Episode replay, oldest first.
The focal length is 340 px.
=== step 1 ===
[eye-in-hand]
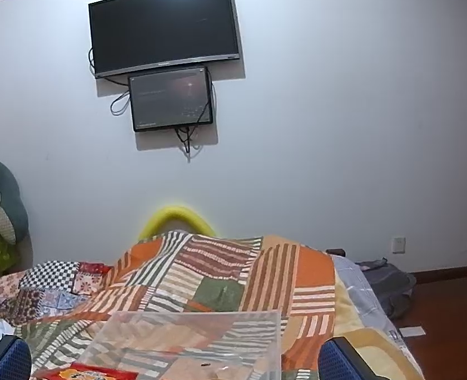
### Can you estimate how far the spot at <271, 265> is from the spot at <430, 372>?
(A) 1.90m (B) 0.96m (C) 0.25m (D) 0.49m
(B)

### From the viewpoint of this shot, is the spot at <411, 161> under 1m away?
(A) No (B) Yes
(A)

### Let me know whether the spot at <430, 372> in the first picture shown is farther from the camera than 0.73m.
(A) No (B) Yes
(B)

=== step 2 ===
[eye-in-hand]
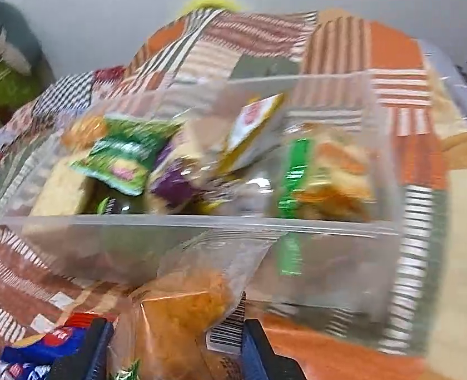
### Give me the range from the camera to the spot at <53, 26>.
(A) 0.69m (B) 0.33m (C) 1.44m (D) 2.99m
(C)

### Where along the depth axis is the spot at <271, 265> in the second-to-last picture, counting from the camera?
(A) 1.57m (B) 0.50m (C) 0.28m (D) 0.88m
(D)

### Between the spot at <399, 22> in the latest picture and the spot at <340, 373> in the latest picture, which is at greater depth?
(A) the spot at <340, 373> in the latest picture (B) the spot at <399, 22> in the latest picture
(B)

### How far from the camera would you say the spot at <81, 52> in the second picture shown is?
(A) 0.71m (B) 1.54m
(B)

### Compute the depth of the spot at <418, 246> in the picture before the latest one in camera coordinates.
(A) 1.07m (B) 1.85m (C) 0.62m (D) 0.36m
(B)

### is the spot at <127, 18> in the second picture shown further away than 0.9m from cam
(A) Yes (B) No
(A)

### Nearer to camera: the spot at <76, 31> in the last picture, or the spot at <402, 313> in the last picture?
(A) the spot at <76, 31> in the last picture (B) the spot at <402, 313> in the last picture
(B)

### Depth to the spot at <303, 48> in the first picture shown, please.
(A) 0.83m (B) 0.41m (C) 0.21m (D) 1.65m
(D)

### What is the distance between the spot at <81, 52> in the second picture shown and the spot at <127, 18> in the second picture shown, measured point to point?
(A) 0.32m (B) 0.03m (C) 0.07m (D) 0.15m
(A)

